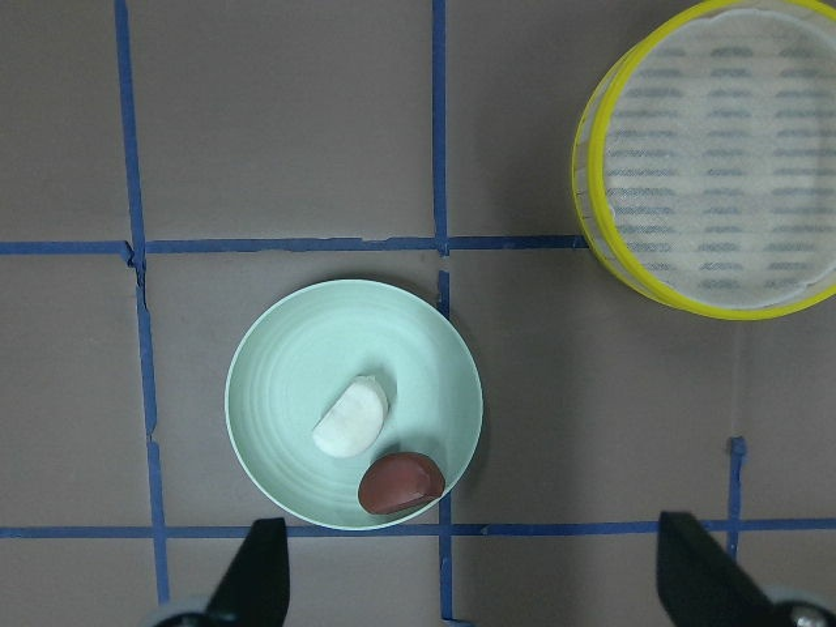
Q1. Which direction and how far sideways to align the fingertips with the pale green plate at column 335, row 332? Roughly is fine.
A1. left: 8 centimeters

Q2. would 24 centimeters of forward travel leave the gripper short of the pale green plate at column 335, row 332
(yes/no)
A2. yes

